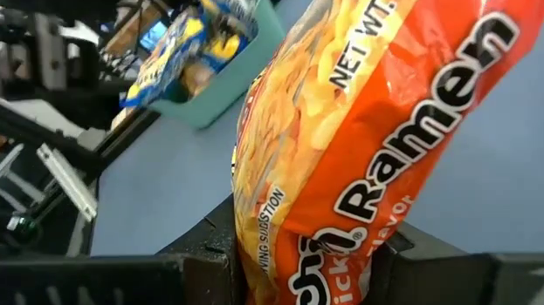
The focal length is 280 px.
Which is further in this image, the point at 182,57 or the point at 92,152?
the point at 92,152

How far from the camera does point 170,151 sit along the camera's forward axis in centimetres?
42.9

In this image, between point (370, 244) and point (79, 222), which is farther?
point (79, 222)

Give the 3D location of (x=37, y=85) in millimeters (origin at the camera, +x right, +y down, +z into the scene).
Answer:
(-137, -39, 164)

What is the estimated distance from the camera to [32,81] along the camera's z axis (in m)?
0.162

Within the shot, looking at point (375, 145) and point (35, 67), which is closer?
point (375, 145)

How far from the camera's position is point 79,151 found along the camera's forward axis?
506 mm

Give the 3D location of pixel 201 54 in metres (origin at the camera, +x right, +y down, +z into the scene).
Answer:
(-0.084, -0.117, 0.339)

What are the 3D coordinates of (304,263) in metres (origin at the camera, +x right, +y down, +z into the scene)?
(0.007, 0.025, 0.064)

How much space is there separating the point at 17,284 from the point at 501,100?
0.818 ft

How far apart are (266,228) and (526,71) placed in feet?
0.748

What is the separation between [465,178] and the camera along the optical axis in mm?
180

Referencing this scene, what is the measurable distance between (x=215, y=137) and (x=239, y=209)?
1.030 feet

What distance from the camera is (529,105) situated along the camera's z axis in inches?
7.13

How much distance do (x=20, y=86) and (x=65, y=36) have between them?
1.48 inches

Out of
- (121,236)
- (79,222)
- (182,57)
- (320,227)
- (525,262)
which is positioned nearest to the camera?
(525,262)

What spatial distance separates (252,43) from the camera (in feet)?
1.094

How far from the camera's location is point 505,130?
0.182 metres

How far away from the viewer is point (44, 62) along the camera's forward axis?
161mm

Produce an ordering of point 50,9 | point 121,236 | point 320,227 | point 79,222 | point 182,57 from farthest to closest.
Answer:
1. point 79,222
2. point 121,236
3. point 182,57
4. point 50,9
5. point 320,227

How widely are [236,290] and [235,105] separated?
33.3cm

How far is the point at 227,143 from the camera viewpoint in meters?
0.353

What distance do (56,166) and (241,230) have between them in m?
0.540
